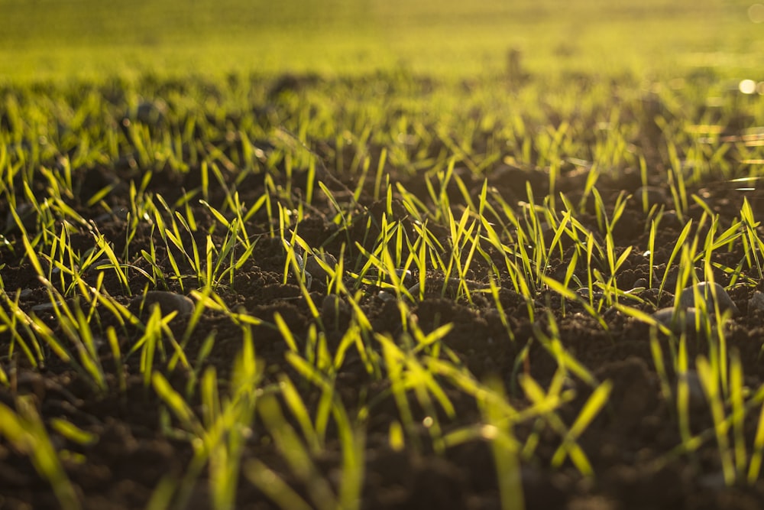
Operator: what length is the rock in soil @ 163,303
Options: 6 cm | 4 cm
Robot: 6 cm
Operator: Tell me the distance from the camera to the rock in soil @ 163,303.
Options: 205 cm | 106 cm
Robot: 106 cm
